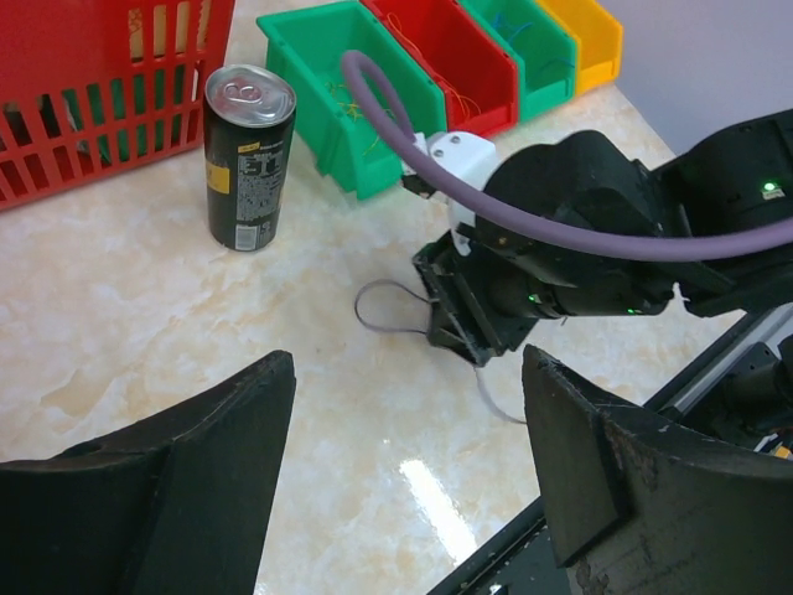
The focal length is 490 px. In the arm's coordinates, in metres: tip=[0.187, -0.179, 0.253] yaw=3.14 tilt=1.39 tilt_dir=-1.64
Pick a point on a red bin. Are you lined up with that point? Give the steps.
Red bin: pixel (103, 77)
Spot straight below the gripper: (302, 477)
Gap right in the image ≈ -0.167 m
Gap up in the image ≈ 0.220 m
Image right, in the arm's axes = (cos(yaw), sin(yaw)) = (cos(3.14), sin(3.14)) = (-1.000, 0.002)
Image up, in the arm's axes = (-sin(yaw), cos(yaw)) = (-0.002, -1.000)
Move = gap right · image right + gap up · image up = -0.167 · (-1.000, 0.002) + 0.220 · (-0.002, -1.000) = (0.167, -0.220) m
Goal = tip + move = (0.187, -0.179) + (0.167, -0.220) = (0.354, -0.399) m
Distance to move = √(0.167² + (-0.220)²) = 0.276 m
Lined up (within 0.02 m)? 0.276 ≥ 0.02, so no
